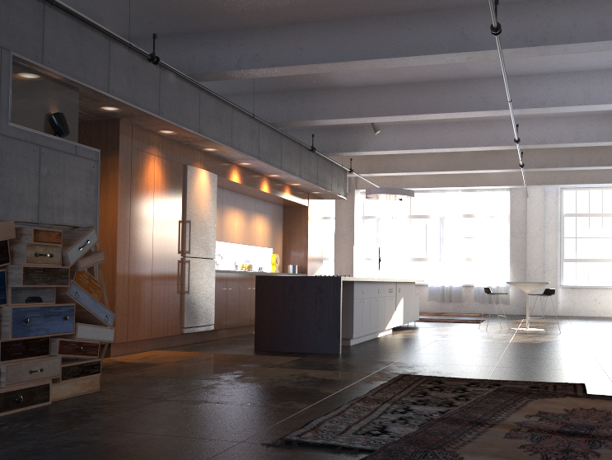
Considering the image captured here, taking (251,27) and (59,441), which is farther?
(251,27)

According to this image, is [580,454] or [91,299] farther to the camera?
[91,299]

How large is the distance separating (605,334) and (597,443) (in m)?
10.3

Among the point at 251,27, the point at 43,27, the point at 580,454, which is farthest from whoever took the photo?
the point at 251,27

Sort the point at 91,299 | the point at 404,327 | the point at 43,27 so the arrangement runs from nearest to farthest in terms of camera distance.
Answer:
the point at 91,299 → the point at 43,27 → the point at 404,327

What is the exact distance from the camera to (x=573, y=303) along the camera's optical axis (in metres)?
21.2

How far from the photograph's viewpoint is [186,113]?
8.91m

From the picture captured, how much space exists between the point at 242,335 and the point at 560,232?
517 inches

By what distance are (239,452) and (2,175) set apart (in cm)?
338

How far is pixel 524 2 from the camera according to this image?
803 cm

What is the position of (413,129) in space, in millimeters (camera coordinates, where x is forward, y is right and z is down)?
(14204, 2072, -1934)

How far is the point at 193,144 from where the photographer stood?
9.91 meters

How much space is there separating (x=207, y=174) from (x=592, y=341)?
661cm

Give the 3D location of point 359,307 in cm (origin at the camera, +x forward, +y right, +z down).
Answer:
(1041, 77, 110)

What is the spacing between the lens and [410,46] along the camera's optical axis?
8383mm

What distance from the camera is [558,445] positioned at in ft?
12.8

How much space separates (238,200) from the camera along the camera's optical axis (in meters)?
13.0

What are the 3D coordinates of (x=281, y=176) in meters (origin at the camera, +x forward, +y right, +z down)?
(12.82, -0.43, -0.93)

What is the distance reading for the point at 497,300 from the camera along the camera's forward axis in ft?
70.7

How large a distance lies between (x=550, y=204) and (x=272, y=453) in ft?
63.1

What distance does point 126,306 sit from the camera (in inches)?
333

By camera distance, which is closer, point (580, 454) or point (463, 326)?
point (580, 454)

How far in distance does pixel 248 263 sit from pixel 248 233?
32.5 inches
